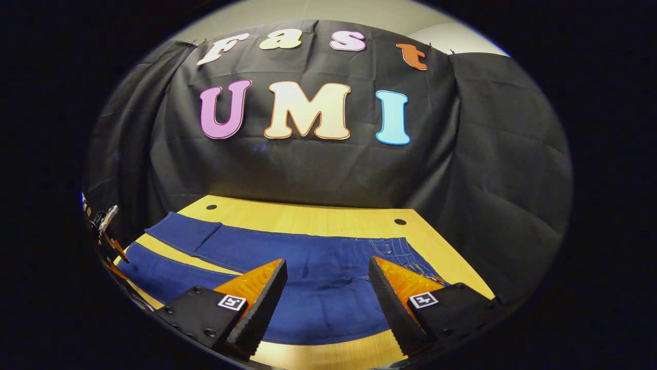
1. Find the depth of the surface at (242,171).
Approximately 574 mm.
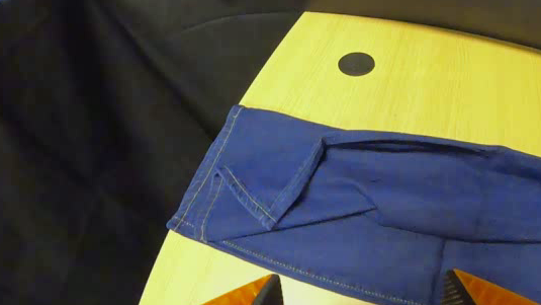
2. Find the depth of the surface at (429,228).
Approximately 235 mm.
